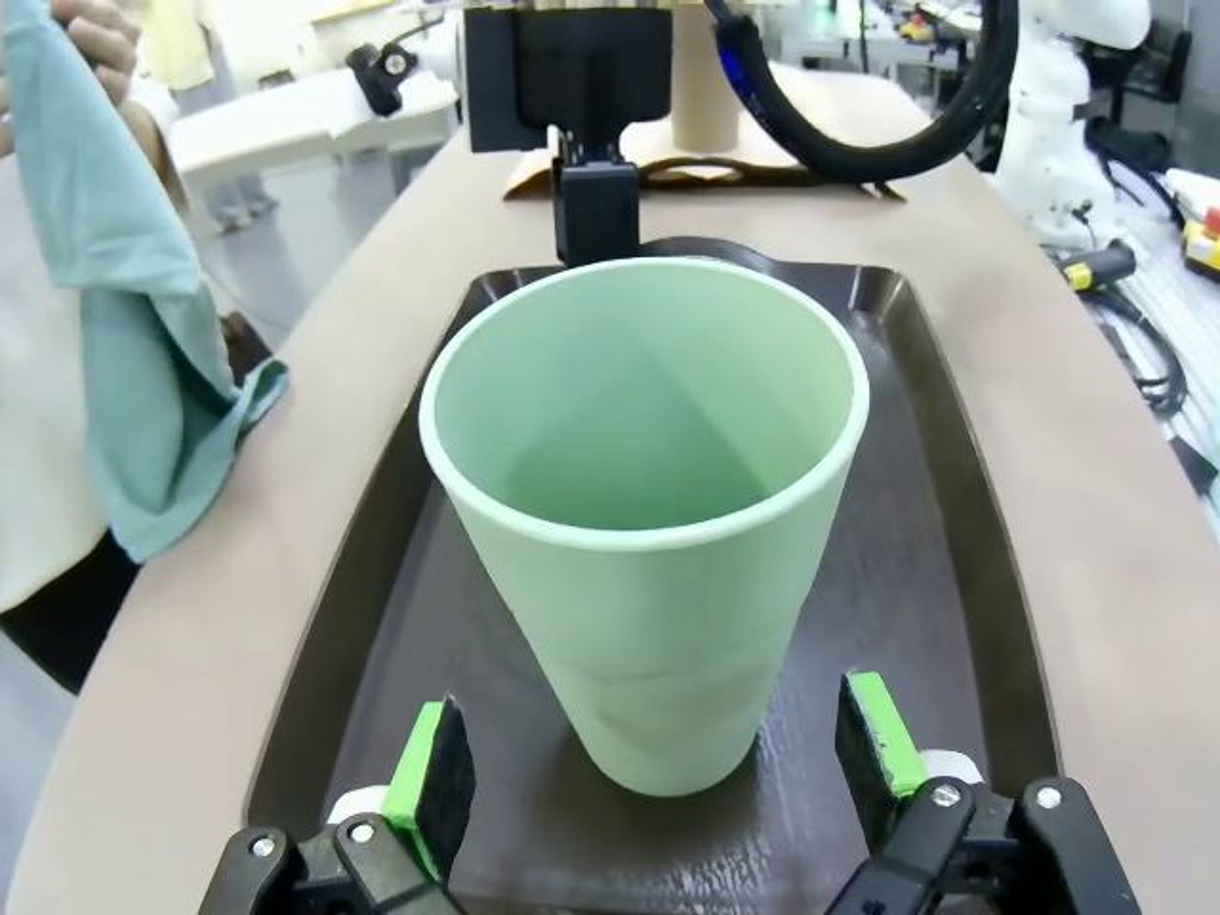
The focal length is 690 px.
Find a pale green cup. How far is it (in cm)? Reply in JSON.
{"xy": [641, 427], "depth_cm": 19.2}
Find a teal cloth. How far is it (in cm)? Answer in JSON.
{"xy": [172, 418], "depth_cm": 35.8}
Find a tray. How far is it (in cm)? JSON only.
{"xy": [917, 591], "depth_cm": 27.3}
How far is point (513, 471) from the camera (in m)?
0.17
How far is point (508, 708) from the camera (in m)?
0.26
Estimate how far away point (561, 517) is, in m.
0.20
